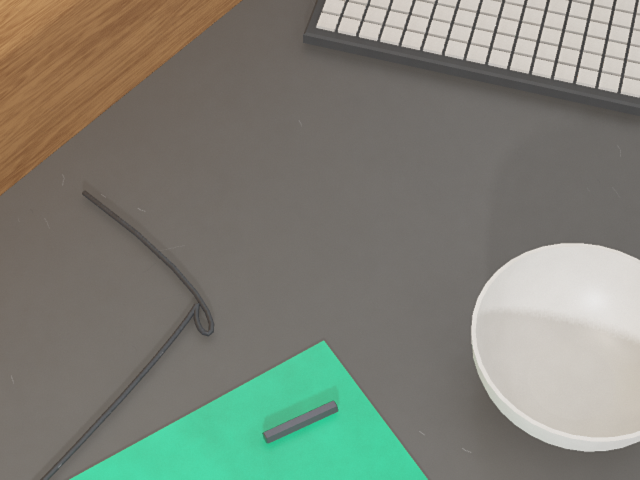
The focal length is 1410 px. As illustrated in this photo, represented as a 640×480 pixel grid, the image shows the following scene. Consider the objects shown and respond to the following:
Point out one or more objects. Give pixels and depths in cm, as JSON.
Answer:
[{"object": "bowl", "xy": [564, 345], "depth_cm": 105.5}]

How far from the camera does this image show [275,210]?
112.6 cm

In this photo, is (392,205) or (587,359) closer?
(587,359)

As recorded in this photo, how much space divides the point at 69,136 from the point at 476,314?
0.656 metres

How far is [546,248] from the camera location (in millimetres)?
1031

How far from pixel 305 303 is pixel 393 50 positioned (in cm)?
26.1

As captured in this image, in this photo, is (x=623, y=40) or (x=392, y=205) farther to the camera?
(x=623, y=40)

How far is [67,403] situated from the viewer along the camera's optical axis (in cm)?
102.2

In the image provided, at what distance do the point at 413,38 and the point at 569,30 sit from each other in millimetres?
137

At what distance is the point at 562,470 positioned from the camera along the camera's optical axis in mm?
1001

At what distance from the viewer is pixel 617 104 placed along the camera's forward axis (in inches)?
46.64

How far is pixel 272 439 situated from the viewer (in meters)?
1.001

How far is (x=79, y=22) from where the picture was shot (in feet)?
4.610

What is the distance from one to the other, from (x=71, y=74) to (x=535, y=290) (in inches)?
23.99

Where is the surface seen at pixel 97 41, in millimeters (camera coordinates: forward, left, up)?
(1449, 229, 204)

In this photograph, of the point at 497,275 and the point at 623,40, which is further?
the point at 623,40

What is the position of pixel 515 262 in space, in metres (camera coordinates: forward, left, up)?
(1.024, -0.142, -0.016)

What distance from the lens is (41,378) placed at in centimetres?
103.4
